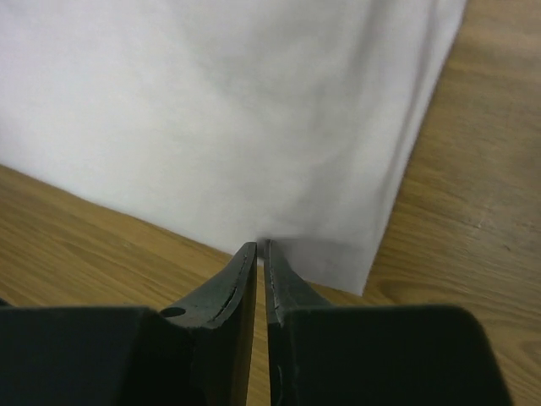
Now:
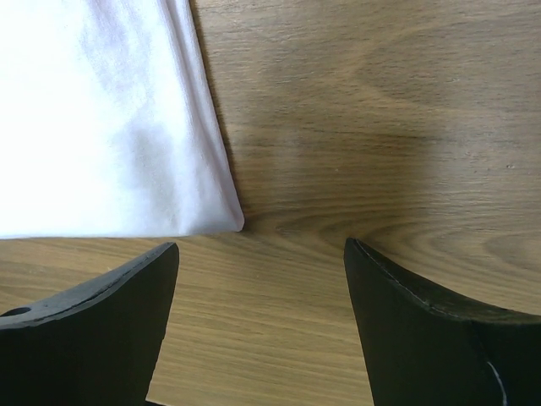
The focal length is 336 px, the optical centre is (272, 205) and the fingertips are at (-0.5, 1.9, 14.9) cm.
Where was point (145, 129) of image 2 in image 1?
[324, 178]
